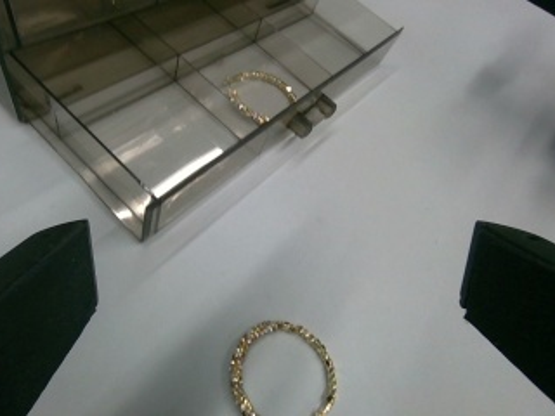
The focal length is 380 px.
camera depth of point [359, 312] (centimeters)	18
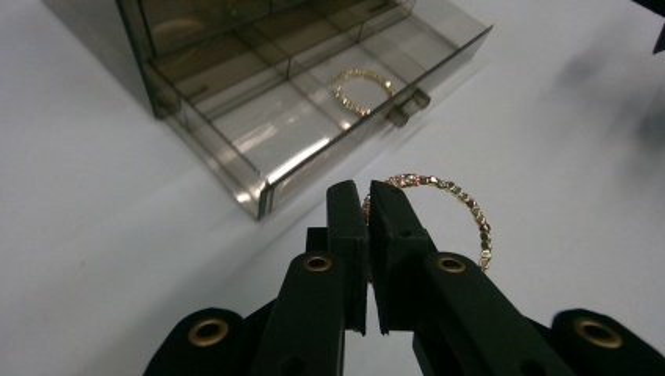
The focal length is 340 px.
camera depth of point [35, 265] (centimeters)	14
